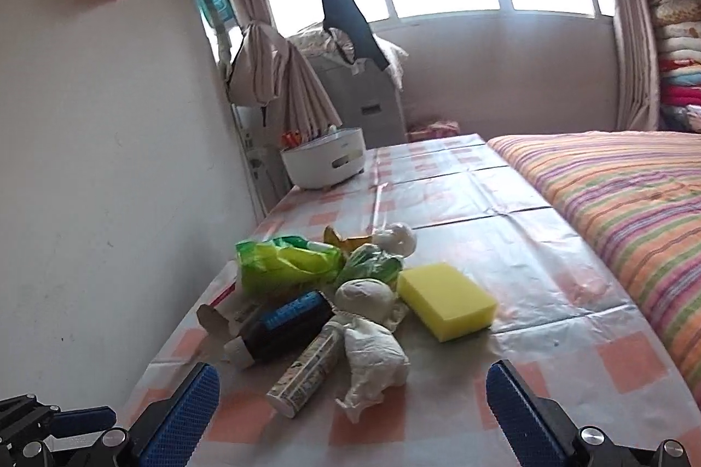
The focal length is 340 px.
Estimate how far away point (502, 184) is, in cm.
57.3
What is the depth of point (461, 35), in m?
1.621
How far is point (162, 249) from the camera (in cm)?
62.0
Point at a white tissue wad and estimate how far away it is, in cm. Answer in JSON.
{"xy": [378, 361], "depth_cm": 24.1}
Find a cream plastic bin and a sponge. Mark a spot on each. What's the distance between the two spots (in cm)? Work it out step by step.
Cream plastic bin: at (329, 159), depth ≈ 75.4 cm
Sponge: at (451, 304), depth ≈ 27.7 cm
Offset in the image plane ≈ 32.4 cm
Depth offset = 75.4 − 27.7 = 47.7 cm
Straight-line distance = √(offset in the image plane² + depth offset²) = √(32.4² + 47.7²) = 57.7 cm
